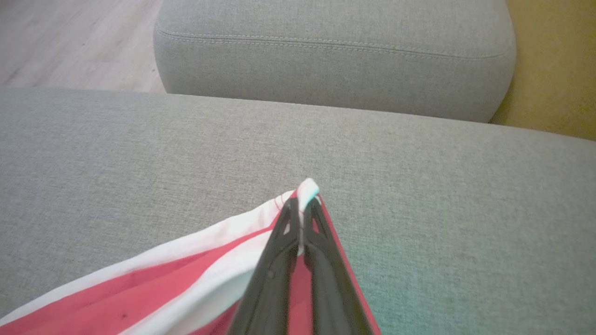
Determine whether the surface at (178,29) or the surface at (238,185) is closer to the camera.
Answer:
The surface at (238,185)
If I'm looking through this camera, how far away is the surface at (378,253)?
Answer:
14.2 cm
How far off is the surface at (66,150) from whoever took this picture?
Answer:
19.4 cm
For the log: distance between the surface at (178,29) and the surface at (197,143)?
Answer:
25.9 cm
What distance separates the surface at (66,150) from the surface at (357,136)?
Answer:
25.3 cm
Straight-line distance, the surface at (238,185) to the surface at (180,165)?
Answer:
5.2 cm
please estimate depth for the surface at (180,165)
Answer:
18.0 cm
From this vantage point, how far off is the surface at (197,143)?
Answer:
19.1 cm
